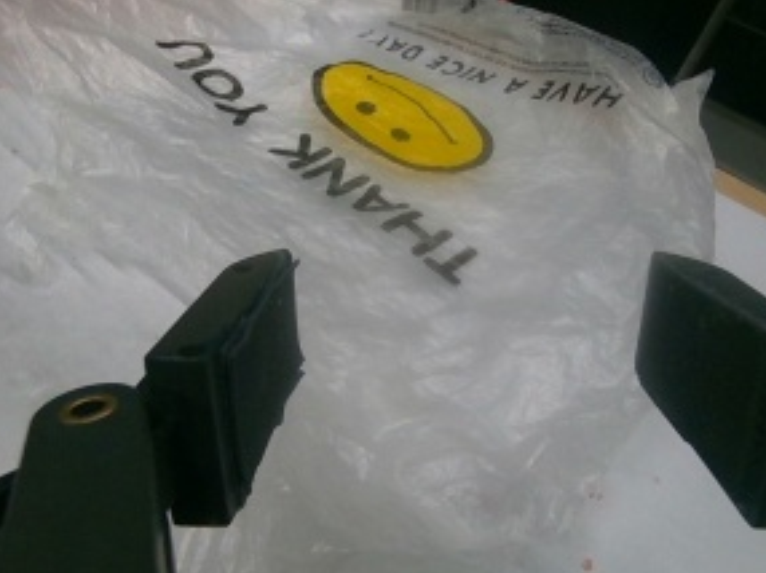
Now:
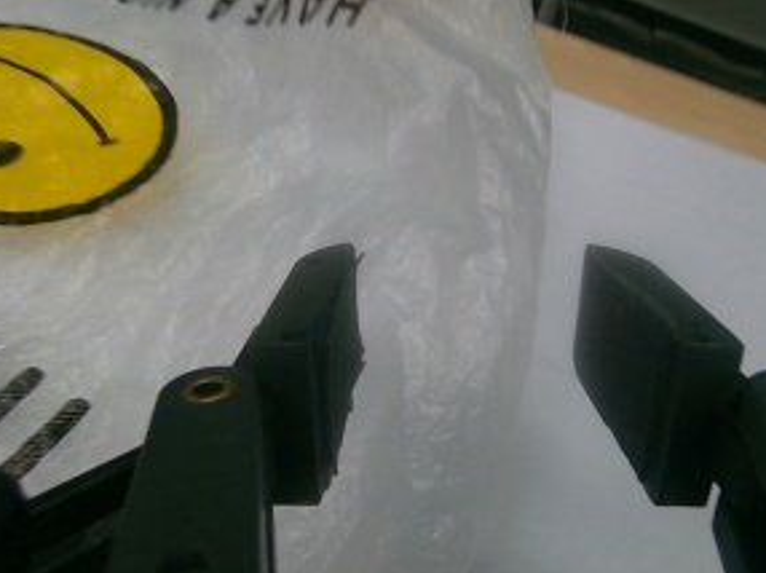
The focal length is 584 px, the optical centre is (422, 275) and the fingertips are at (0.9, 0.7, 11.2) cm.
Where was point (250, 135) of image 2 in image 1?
[539, 153]
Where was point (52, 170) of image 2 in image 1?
[426, 148]
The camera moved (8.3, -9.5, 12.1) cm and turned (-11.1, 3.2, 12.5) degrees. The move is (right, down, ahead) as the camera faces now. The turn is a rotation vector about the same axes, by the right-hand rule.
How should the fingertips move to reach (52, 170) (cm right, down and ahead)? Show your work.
Match in image 1: (426, 148)
Lens distortion: small
Without the rotation = (426, 148) rotated by (11.1, -3.2, -12.5) degrees = (350, 29)
Parallax in x = 350 - 52 = 298 px
Pixels from centre = 350 - 422 = -72 px
Depth = (focal length * move right - pixels from centre * move ahead) / parallax = (584 * 8.3 - (-72) * 12.1) / 298 = (4847.2 - (-871.2)) / 298 = 5718.4 / 298 = 19.2 cm
Right of the camera = (x - centre x) * depth / focal length = (52 - 422) * 19.2 / 584 = -12.2 cm
Down from the camera = (y - centre y) * depth / focal length = (170 - 275) * 19.2 / 584 = -3.5 cm
Offset = (right, down, depth) - fingertips = (-12.2, -3.5, 19.2) - (0.9, 0.7, 11.2) = (-13.1, -4.2, 8.0) cm
Is that point where the fingertips would close? no
